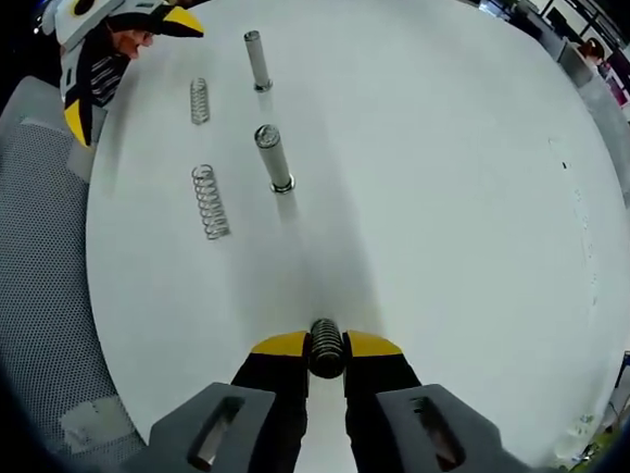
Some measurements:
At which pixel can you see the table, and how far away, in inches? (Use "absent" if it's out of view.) <429, 194>, 5.8 inches
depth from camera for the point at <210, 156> about 6.1 inches
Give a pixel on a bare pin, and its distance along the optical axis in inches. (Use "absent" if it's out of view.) <274, 157>, 4.2 inches
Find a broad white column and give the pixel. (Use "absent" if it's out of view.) absent
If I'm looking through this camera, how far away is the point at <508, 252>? about 5.5 inches
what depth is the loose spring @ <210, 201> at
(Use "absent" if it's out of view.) about 5.8 inches
